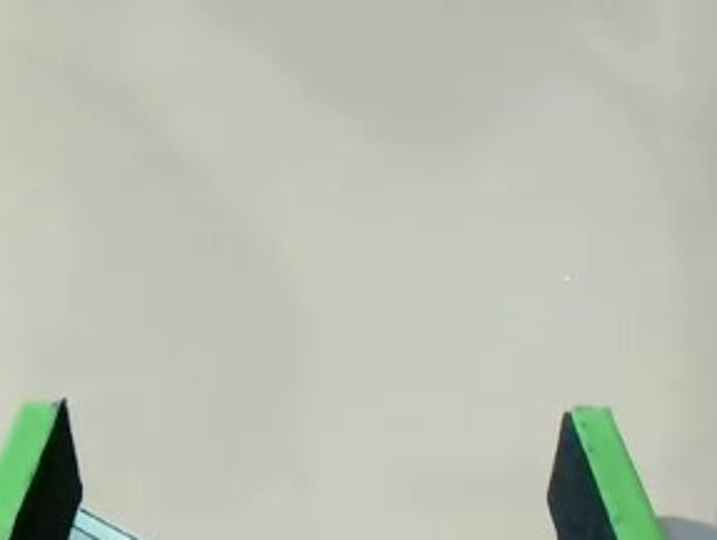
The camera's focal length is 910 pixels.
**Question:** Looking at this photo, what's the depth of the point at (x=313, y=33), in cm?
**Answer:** Approx. 32.6 centimeters.

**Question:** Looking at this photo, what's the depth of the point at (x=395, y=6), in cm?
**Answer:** Approx. 30.3 centimeters.

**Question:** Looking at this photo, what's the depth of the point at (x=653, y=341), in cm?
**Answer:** Approx. 29.1 centimeters.

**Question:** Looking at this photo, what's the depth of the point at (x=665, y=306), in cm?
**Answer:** Approx. 28.4 centimeters.

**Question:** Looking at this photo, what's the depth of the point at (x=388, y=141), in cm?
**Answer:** Approx. 32.4 centimeters.

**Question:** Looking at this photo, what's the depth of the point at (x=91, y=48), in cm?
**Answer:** Approx. 40.0 centimeters.

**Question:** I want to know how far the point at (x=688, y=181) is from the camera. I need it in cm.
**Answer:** Approx. 26.6 centimeters.

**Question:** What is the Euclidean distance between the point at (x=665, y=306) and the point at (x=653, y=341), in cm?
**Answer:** Approx. 1.4 centimeters.

